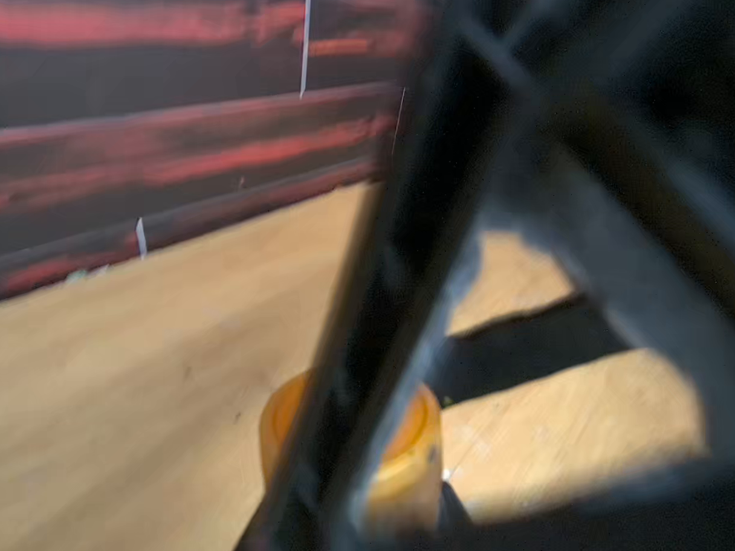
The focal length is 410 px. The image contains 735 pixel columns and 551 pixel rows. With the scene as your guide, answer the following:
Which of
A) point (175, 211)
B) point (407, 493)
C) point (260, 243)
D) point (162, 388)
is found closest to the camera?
point (407, 493)

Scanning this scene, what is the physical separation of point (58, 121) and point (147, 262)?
0.16 metres

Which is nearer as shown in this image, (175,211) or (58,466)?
(58,466)

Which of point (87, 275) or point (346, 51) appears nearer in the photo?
point (87, 275)

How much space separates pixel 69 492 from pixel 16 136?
10.67 inches

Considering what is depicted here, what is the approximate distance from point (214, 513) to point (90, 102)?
0.34 metres

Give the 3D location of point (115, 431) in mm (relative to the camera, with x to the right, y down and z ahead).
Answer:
(-184, 107, 290)

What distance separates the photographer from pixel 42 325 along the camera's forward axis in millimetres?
356

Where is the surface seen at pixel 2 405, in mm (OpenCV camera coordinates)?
(-273, 90, 293)

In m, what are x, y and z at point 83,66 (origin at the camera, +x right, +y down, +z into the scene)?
(-0.245, -0.169, 0.338)

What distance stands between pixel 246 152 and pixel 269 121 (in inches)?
1.84

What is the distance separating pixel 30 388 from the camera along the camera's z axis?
1.007ft

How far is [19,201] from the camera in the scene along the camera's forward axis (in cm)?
35.0

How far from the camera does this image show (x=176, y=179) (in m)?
0.45

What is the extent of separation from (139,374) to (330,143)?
0.40 m

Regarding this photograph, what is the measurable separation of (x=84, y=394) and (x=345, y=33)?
0.48m

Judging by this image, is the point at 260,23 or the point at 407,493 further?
the point at 260,23

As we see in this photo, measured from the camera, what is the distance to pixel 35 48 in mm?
309

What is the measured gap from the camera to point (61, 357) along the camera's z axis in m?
0.33

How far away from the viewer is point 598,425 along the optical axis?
360mm

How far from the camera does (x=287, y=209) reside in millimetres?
591

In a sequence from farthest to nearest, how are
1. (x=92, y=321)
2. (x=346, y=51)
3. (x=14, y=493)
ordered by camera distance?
(x=346, y=51) > (x=92, y=321) > (x=14, y=493)

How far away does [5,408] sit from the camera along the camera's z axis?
0.29 metres
